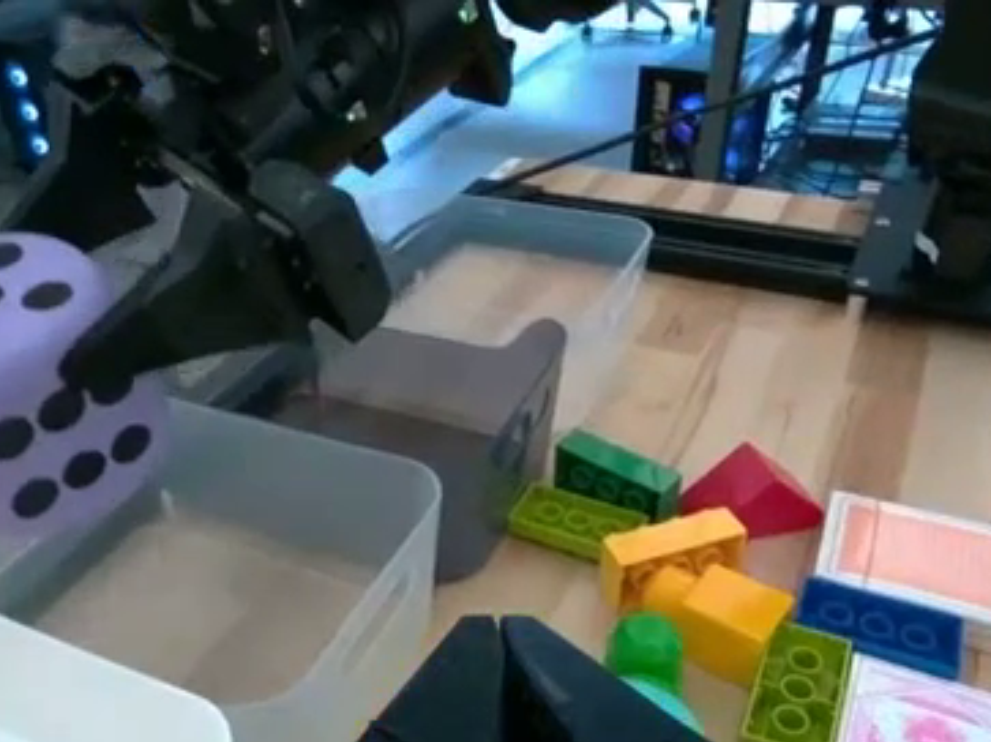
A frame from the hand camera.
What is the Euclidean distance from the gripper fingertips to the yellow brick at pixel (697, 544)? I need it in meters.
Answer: 0.308 m
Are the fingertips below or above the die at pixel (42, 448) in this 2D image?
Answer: below
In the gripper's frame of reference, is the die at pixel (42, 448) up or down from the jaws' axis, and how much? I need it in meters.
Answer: 0.029 m down
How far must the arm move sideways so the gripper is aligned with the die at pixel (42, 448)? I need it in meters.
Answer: 0.139 m left
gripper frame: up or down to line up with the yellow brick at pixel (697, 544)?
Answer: down
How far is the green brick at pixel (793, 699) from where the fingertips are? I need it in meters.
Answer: 0.271 m
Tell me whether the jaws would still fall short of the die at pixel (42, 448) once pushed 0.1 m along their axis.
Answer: yes
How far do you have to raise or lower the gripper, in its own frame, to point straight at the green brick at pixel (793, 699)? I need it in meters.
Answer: 0.133 m down
